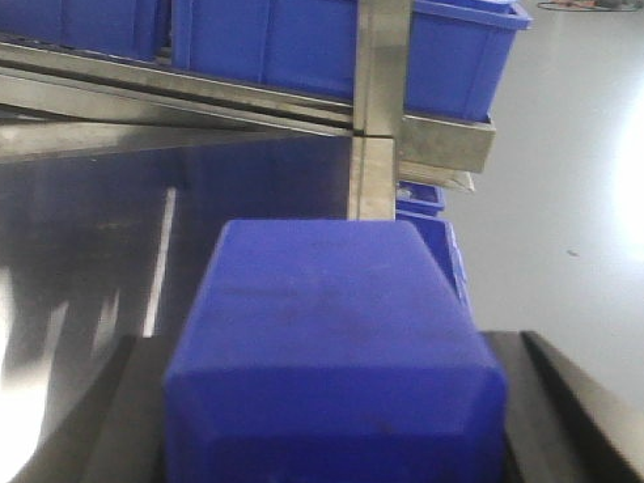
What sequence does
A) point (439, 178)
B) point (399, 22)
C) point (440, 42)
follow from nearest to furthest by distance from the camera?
point (399, 22)
point (440, 42)
point (439, 178)

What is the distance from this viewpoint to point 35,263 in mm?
562

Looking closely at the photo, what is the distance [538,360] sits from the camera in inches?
3.95

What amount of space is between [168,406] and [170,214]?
0.584 m

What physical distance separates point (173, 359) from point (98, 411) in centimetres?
1.9

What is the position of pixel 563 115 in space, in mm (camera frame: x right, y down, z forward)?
(1044, -545, 2773)

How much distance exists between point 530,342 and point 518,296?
1.684 metres

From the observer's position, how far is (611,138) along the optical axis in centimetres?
257.4

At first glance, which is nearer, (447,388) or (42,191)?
(447,388)

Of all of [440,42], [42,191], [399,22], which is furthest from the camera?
[440,42]

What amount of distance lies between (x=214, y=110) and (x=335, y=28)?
0.191m

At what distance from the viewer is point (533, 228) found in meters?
2.003

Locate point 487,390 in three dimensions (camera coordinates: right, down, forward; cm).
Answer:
(1.9, 1.7, 7.5)

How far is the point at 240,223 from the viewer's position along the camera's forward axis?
12.1cm

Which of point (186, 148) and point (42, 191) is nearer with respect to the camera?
point (42, 191)

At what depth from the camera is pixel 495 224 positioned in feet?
6.646

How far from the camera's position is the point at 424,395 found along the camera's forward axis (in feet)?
0.245

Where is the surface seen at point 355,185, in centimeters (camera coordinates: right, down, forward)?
(3.6, -6.2, 70.3)

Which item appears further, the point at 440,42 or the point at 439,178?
the point at 439,178

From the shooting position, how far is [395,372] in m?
0.075

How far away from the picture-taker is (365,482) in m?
0.076
